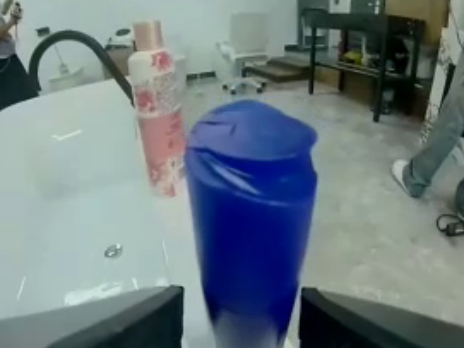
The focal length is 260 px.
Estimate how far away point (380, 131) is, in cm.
191.1
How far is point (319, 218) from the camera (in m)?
1.13
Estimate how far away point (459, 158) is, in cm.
142.0
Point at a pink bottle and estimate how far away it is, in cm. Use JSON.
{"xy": [156, 126], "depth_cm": 29.3}
